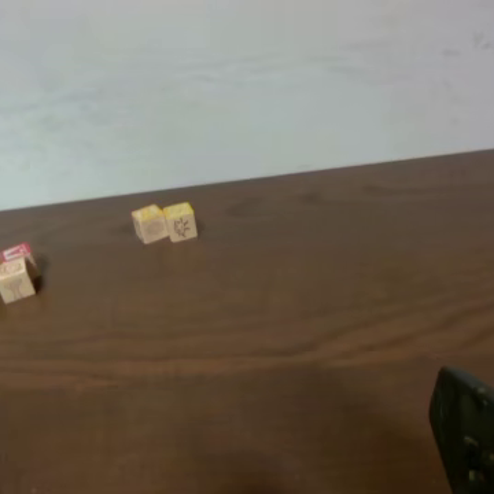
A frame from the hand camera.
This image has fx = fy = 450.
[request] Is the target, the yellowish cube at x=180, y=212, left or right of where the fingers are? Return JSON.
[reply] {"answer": "left"}
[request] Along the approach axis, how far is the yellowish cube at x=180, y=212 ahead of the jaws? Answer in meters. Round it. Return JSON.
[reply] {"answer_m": 0.37}
